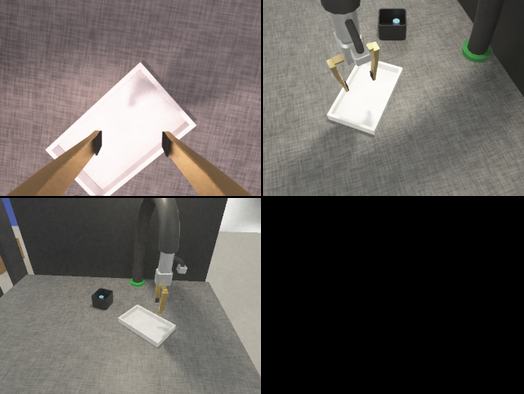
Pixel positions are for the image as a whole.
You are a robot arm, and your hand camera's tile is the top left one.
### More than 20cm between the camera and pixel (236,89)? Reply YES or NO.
YES

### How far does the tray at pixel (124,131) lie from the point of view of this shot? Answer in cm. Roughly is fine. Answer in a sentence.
The camera sees the tray at pixel (124,131) at a depth of 29cm.

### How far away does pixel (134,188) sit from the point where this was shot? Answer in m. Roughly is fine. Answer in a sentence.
The distance between the lens and pixel (134,188) is 0.31m.

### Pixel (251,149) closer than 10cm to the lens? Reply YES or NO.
NO

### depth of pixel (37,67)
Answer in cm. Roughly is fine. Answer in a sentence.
Pixel (37,67) has a depth from the camera of 28cm.

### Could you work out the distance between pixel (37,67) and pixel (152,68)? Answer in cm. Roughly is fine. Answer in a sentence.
The segment joining pixel (37,67) and pixel (152,68) has a length of 20cm.

